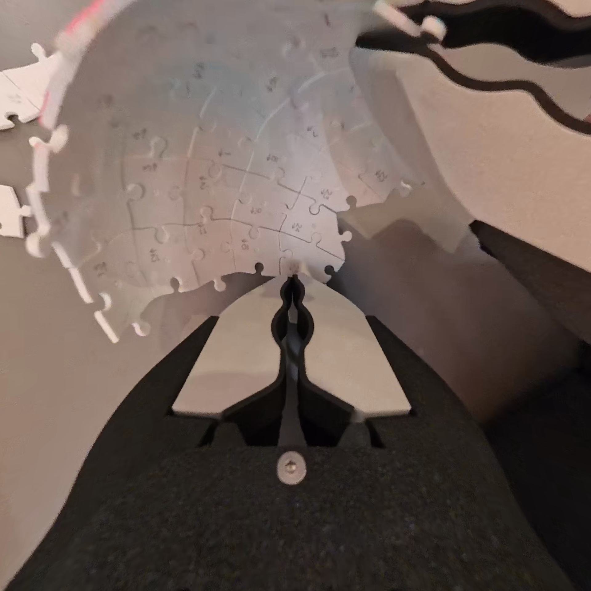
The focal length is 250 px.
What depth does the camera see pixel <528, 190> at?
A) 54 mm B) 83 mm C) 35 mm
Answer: A
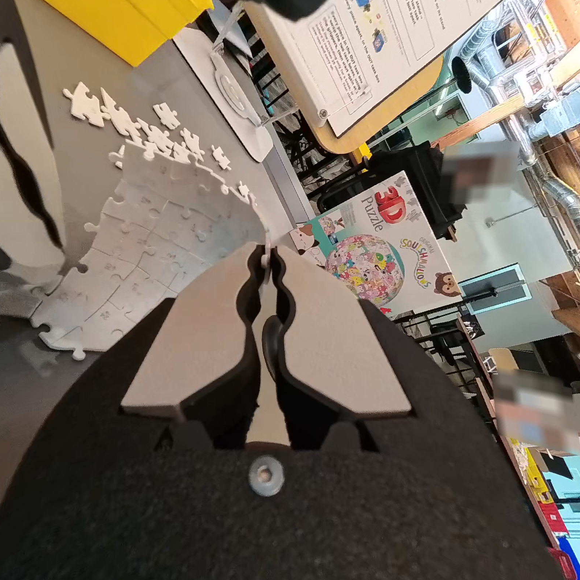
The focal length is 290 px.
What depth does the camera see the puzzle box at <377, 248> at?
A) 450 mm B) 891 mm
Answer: A
